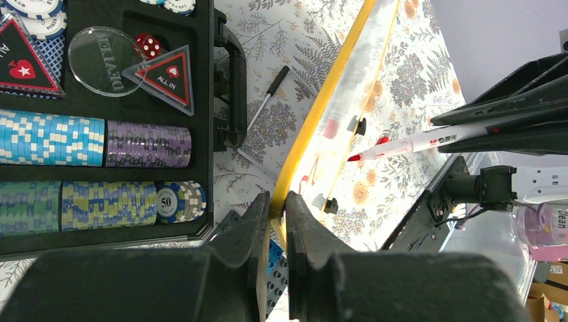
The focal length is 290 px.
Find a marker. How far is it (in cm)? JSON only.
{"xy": [441, 137], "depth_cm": 15.7}
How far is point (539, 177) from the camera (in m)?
0.495
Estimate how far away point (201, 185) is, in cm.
28.6
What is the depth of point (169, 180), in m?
0.271
